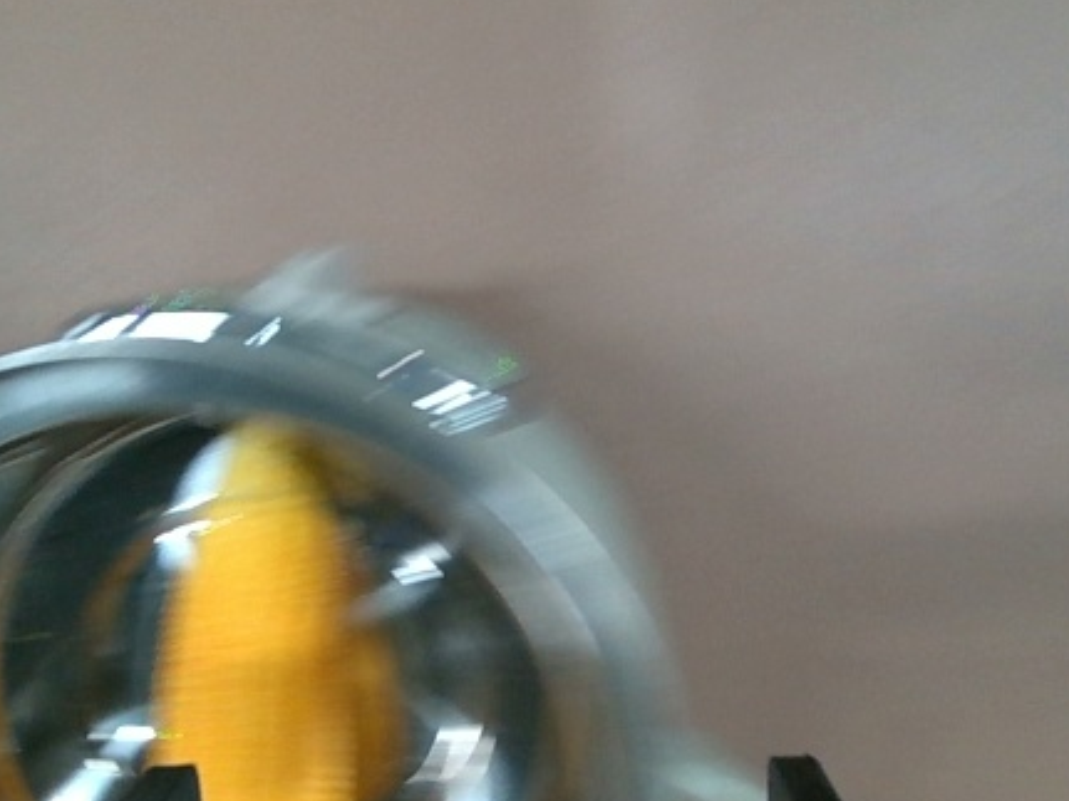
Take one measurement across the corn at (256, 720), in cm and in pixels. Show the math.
Real size ≈ 5.5 cm
Opposite edges: (160, 717), (361, 724)
Size in the image = sqrt((361 - 160)^2 + (724 - 717)^2) = 201 px
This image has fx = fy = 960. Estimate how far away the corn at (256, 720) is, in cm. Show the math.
Distance from the camera = focal length * real size / size in the image = 960 * 5.5 / 201 = 26.3 cm
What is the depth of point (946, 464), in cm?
34.7
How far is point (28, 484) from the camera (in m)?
0.281
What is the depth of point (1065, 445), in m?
0.345
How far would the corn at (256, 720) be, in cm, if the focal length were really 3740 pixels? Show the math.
Distance from the camera = focal length * real size / size in the image = 3740 * 5.5 / 201 = 102.3 cm
